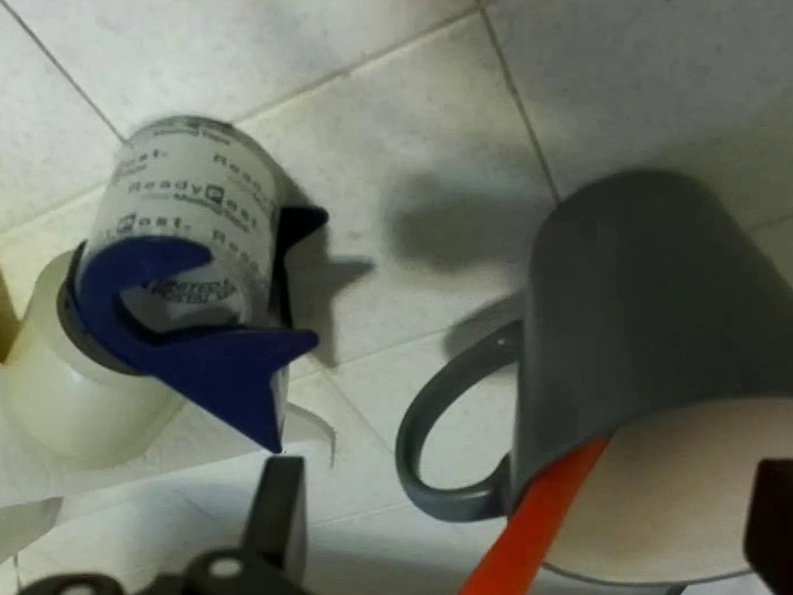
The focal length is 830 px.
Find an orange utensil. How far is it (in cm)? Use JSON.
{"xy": [495, 588], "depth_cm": 18.7}
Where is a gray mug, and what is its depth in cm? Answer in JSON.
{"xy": [680, 361], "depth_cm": 18.8}
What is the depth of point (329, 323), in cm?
30.5
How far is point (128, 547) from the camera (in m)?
0.45
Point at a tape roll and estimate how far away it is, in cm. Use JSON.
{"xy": [95, 411], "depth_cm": 25.6}
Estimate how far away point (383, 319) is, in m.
0.30
